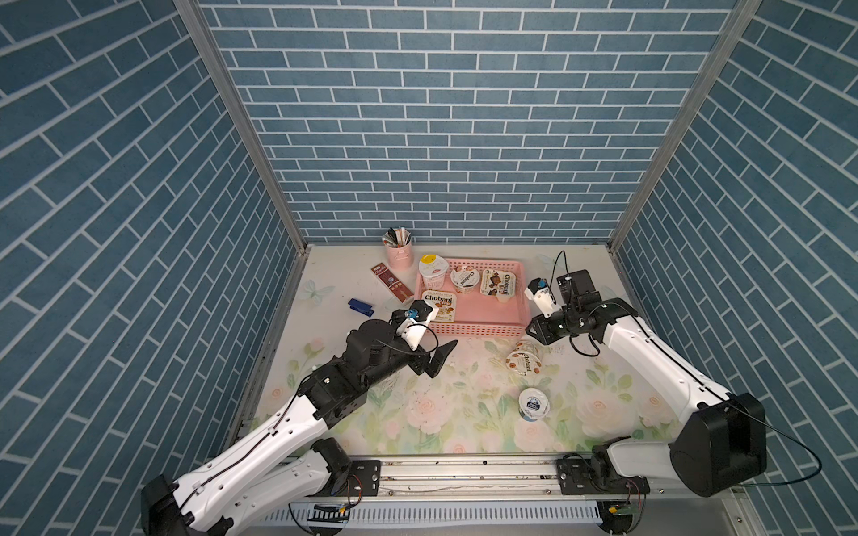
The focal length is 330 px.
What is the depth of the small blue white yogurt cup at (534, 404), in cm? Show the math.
Real size: about 8.0 cm
Edge pixels: (534, 387), (534, 421)
Size in the image = 421 - 387 = 34 px
Distance = focal length * real size / size in the image = 330 * 8.0 / 34 = 77.6 cm
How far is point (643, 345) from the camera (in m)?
0.52
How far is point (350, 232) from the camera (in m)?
1.24
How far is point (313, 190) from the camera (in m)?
1.09
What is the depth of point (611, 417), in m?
0.85
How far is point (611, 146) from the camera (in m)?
0.97
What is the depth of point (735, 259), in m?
0.75
